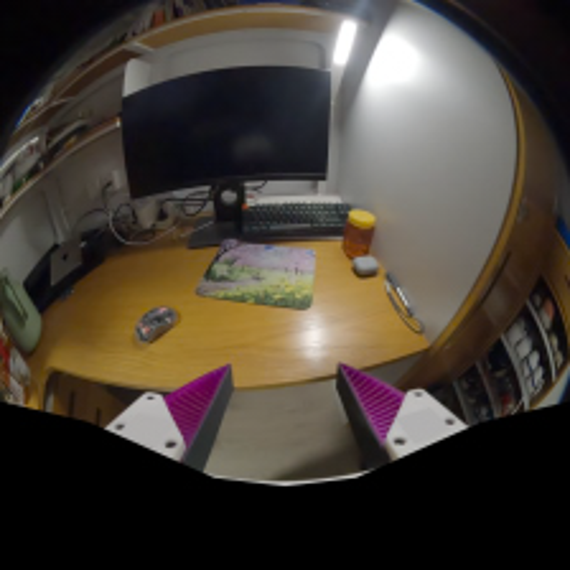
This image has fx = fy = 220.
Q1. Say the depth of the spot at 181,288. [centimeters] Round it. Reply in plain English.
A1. From the viewpoint of this photo, the spot at 181,288 is 49 cm away.

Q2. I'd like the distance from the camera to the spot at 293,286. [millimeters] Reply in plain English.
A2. From the viewpoint of this photo, the spot at 293,286 is 508 mm away.

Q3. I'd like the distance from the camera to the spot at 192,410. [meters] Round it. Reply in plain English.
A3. Measured from the camera, the spot at 192,410 is 0.09 m away.

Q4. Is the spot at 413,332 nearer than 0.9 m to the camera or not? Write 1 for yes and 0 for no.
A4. 1

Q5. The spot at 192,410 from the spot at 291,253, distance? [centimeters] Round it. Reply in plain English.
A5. The spot at 192,410 and the spot at 291,253 are 53 cm apart.

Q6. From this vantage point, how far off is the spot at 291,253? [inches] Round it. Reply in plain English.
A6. The range from the camera to the spot at 291,253 is 24 in.

